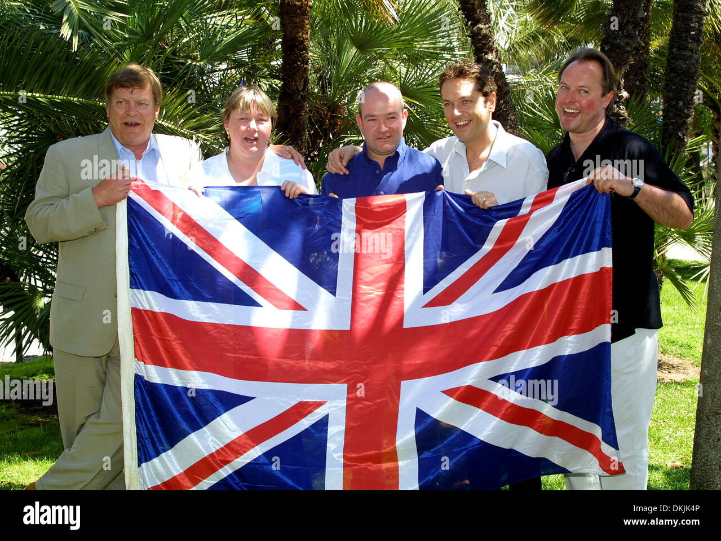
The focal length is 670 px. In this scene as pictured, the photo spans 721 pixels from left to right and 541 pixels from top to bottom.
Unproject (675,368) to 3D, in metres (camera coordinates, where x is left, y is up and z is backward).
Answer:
(-3.76, -1.17, -7.95)

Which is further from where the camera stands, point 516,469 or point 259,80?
point 259,80

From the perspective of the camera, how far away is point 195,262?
348 centimetres

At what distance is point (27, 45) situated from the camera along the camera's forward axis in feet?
15.0

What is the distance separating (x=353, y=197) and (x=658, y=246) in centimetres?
405

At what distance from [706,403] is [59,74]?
4627 millimetres

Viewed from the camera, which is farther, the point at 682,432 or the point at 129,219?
the point at 682,432

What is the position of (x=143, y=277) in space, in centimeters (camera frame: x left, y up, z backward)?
(112, -3, -344)

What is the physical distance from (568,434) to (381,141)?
188 cm

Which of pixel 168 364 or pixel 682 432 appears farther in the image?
pixel 682 432

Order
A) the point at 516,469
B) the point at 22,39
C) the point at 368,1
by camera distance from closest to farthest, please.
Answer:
the point at 516,469 < the point at 22,39 < the point at 368,1

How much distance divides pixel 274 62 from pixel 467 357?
188 inches

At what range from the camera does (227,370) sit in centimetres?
341

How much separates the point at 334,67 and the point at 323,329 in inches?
155

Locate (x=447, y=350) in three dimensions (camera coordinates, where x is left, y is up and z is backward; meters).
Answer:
(-0.44, -0.41, -3.41)

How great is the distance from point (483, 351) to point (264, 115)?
1775 millimetres

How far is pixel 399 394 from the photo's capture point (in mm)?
3386

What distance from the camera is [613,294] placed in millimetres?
3393

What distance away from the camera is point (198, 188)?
11.7 feet

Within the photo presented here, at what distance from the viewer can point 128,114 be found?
3.55 meters

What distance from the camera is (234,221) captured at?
3552mm

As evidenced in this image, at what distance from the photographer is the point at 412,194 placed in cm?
358

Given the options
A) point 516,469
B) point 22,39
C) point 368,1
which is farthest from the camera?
point 368,1
